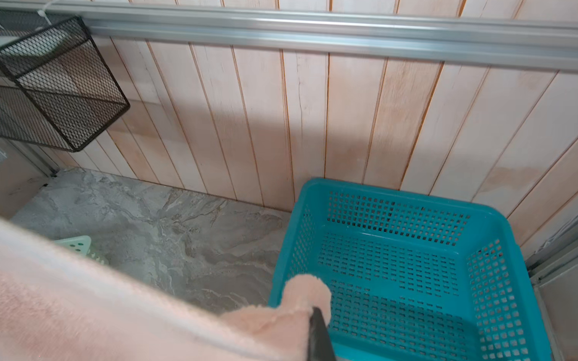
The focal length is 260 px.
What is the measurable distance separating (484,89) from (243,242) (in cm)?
47.1

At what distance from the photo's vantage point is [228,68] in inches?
15.44

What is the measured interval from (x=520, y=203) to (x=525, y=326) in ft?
0.585

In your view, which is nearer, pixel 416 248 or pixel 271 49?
pixel 271 49

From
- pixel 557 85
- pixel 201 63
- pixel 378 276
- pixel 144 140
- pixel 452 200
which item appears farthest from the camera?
pixel 144 140

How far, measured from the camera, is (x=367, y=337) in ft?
1.346

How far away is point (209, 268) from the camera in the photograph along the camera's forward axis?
0.515 metres

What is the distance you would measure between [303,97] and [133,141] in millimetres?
420

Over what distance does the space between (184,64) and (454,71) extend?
1.261ft

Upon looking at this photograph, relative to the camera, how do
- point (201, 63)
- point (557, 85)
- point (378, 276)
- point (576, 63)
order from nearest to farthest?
point (576, 63) → point (557, 85) → point (201, 63) → point (378, 276)

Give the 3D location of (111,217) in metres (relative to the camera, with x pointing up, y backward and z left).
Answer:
(-0.079, -0.616, 0.407)

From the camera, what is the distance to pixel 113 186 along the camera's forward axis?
2.218ft

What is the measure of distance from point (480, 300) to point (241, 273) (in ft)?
1.371

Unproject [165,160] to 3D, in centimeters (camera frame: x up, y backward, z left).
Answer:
(4.4, -60.1, 27.8)

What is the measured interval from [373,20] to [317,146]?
0.209 m

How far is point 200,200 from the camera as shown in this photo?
0.624m

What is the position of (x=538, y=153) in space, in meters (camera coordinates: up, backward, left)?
(0.035, -0.334, -0.346)

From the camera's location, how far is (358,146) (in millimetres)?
418

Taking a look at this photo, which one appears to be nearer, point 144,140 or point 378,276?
point 378,276

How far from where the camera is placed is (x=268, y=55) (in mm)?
359

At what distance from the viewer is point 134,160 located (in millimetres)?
637

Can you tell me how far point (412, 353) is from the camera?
390 mm
